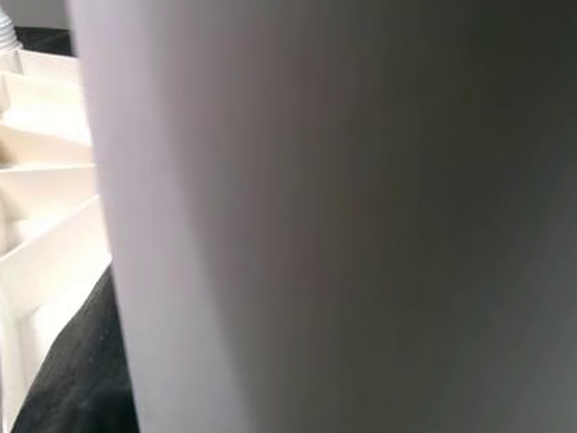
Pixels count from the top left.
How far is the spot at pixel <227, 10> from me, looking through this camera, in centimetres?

4.5 cm

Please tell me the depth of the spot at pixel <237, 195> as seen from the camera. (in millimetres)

52 mm

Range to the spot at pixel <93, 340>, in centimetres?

6.9 cm

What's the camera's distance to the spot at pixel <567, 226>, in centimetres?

5.4 cm

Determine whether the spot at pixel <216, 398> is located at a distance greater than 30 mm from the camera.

Yep

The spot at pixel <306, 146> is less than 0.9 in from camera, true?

Nope

